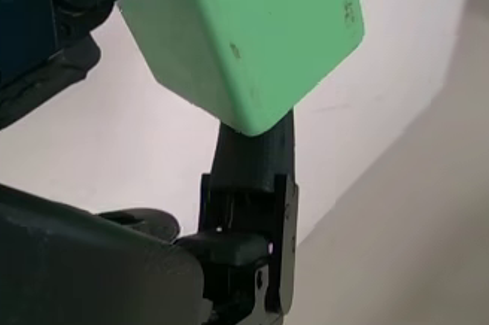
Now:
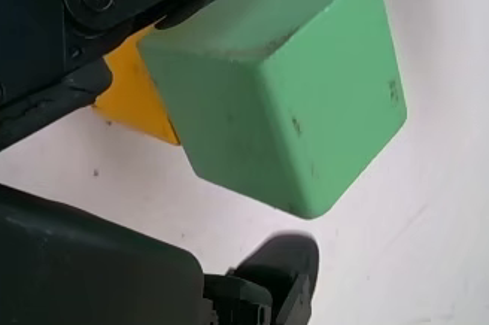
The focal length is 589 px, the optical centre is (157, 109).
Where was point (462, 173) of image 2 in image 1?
out of view
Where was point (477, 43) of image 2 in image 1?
out of view
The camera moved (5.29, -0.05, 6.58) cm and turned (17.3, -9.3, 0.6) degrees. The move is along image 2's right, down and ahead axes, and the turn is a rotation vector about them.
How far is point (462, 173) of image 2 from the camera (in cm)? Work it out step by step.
Match in image 1: out of view, so can't triangulate
Depth ≈ 51.2 cm
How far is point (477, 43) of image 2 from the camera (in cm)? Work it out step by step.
Match in image 1: out of view, so can't triangulate
Depth ≈ 48.4 cm
